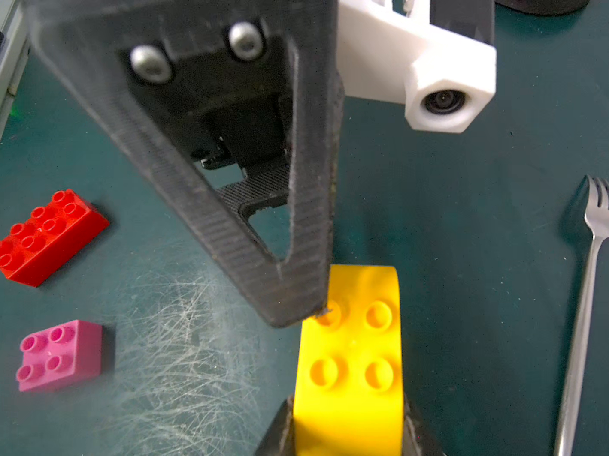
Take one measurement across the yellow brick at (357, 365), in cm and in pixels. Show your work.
Actual size ≈ 3.1 cm
Endpoints: (298, 364), (401, 367)
Size in pixels = √((401 − 298)² + (367 − 364)²) = 103 px
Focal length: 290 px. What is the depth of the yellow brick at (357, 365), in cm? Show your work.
Distance from the camera = focal length × actual size / size in pixels = 290 × 3.1 / 103 = 8.7 cm
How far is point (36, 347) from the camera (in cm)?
17.3
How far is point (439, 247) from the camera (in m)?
0.213
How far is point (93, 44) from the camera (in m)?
0.054
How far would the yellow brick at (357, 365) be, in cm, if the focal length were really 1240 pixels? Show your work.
Distance from the camera = focal length × actual size / size in pixels = 1240 × 3.1 / 103 = 37.3 cm
